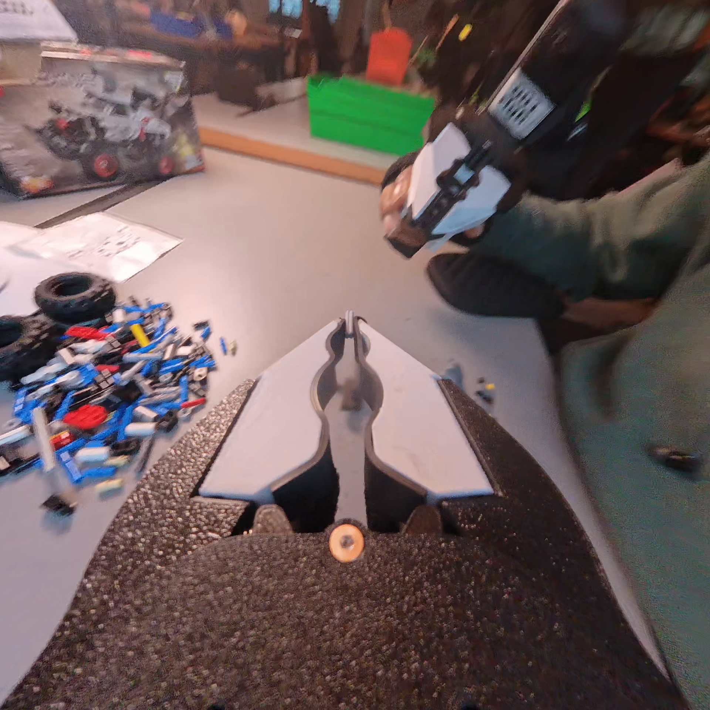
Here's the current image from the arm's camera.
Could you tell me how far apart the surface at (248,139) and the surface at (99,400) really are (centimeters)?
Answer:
62.6
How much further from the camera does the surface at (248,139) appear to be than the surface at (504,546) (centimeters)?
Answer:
55.9
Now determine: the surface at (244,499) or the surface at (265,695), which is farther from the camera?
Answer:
surface at (244,499)
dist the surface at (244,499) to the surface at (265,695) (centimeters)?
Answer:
3.1
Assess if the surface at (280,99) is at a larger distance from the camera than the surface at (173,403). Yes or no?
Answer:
yes
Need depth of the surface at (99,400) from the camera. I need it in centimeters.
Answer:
21.0
